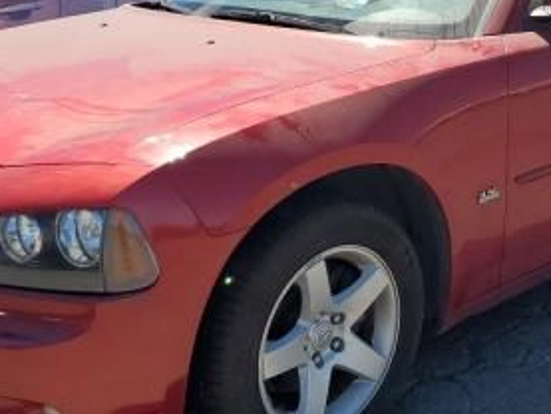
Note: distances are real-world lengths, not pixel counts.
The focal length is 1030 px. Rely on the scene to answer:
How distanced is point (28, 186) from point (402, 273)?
1.10 m

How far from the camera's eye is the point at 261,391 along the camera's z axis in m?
2.72

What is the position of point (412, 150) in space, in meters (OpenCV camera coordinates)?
(0.39, -0.16, 2.94)

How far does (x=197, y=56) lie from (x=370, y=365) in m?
1.06

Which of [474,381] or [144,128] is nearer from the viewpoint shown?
[144,128]

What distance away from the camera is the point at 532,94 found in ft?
10.8

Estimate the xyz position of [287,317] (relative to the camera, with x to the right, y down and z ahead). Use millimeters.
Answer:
(35, 302, 2874)

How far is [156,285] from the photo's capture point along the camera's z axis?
246cm

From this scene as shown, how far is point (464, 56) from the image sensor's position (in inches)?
123

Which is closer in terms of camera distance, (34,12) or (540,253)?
(540,253)

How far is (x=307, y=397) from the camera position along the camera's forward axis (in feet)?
9.46

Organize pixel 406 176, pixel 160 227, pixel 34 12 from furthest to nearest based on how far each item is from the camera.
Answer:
pixel 34 12 > pixel 406 176 > pixel 160 227

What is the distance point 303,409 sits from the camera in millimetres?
2890

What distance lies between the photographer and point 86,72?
10.2 ft

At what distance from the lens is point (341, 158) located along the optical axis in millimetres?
2750

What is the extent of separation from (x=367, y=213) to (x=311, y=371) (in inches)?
18.1

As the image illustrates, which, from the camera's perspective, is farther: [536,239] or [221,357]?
[536,239]

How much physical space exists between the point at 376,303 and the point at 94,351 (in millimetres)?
926

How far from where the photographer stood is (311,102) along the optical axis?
2752mm

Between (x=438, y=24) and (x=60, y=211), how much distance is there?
4.71 feet

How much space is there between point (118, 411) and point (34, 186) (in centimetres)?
57

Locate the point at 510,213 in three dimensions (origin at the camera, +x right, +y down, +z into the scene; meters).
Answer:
(0.76, 0.02, 3.31)

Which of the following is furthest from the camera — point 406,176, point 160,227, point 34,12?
point 34,12
